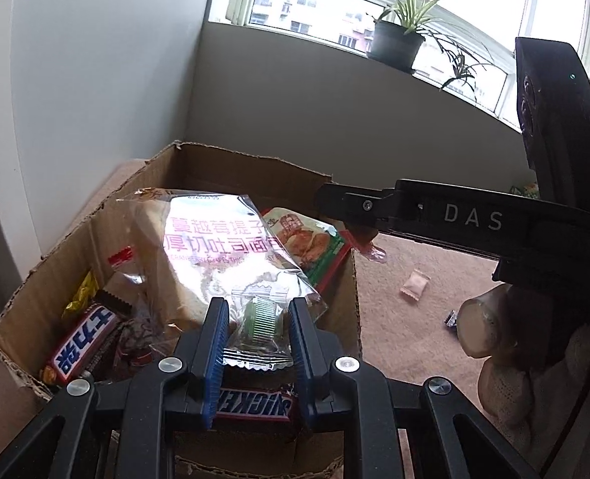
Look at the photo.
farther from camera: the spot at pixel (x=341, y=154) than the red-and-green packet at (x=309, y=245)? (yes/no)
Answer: yes
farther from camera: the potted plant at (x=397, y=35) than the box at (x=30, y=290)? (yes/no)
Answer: yes
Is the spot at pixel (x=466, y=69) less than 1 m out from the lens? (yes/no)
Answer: yes
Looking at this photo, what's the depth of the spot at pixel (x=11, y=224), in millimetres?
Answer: 142 mm
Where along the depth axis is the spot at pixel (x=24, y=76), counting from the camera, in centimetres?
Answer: 12.1 cm
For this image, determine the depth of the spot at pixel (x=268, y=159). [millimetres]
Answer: 288 mm
